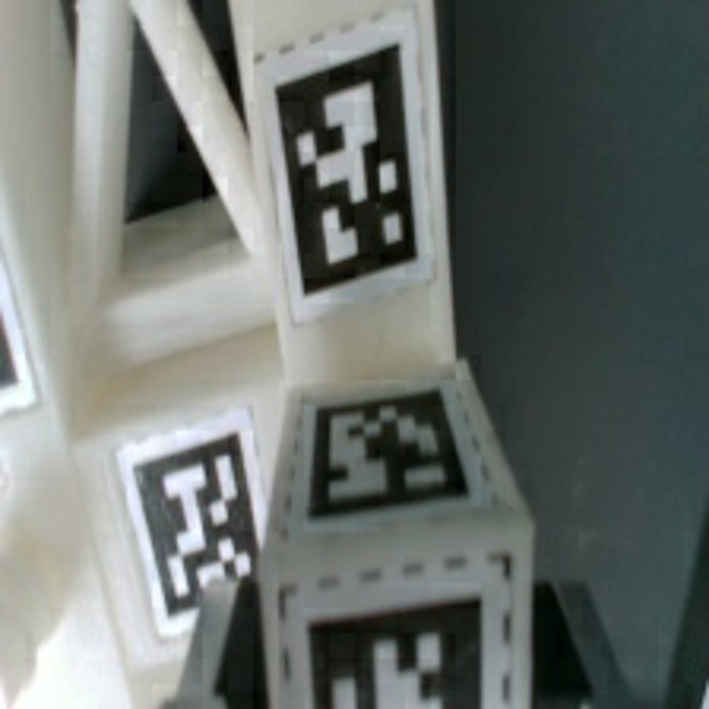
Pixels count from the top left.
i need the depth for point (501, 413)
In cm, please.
20.7 cm
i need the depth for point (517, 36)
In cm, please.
17.4 cm
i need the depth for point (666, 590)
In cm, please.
23.1 cm
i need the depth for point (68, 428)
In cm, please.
11.5 cm
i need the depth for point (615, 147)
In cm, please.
18.4 cm
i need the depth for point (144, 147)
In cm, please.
17.5 cm
